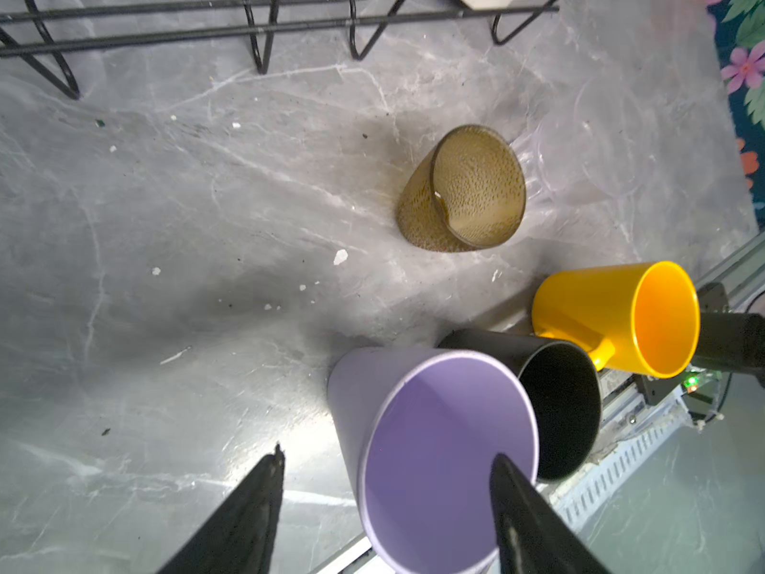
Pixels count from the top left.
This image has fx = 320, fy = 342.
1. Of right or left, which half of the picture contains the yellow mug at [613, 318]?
Right
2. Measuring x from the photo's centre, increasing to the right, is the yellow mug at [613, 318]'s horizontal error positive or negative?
Positive
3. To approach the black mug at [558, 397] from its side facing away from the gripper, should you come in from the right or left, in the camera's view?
Right
